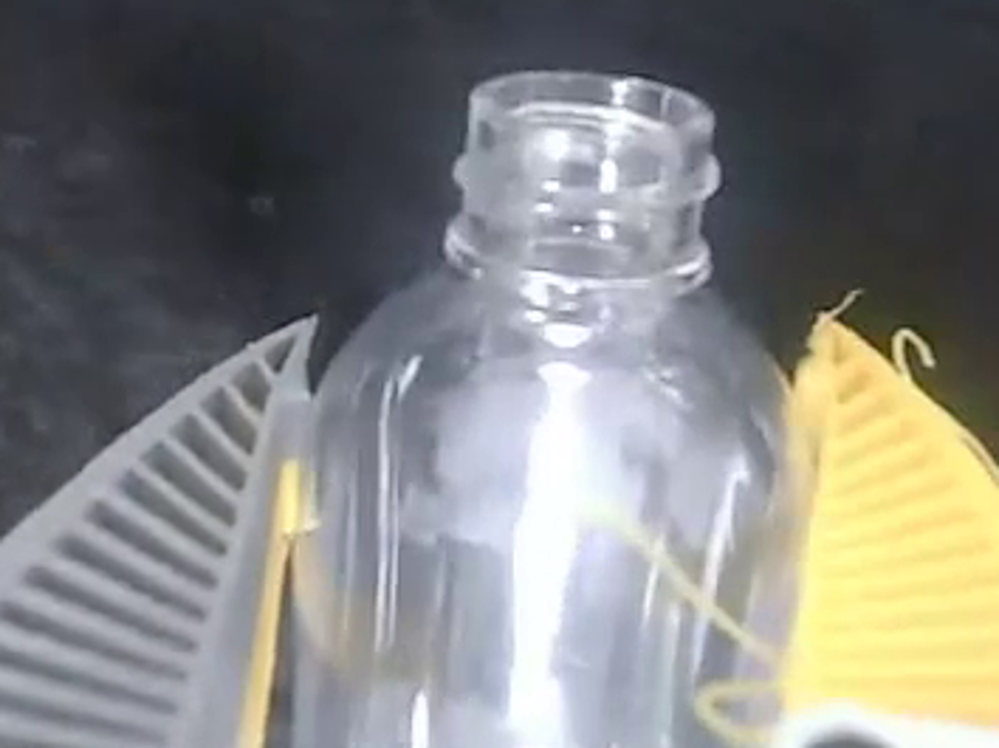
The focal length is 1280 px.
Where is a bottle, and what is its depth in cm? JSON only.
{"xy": [517, 475], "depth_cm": 10.5}
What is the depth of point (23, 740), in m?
0.082
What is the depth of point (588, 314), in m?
0.110
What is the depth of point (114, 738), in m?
0.085
